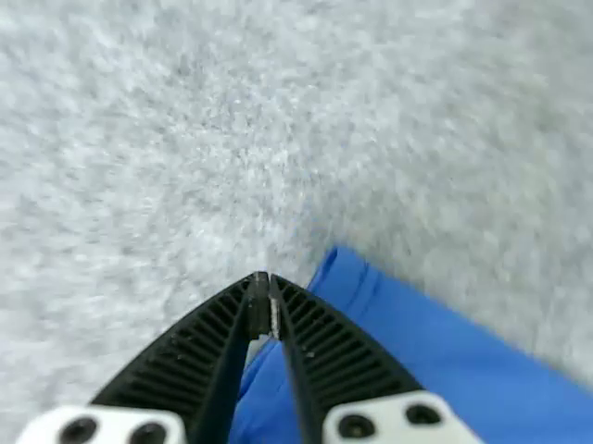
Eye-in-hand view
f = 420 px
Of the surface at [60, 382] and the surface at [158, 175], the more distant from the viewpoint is the surface at [60, 382].
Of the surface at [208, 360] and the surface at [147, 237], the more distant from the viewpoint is the surface at [147, 237].
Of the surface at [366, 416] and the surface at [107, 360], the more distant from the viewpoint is the surface at [107, 360].
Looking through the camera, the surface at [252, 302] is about 119 millimeters away.
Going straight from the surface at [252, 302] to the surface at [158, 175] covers 58 millimeters.
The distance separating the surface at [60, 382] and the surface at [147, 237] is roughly 75 millimeters.
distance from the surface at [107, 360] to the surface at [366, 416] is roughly 128 millimeters
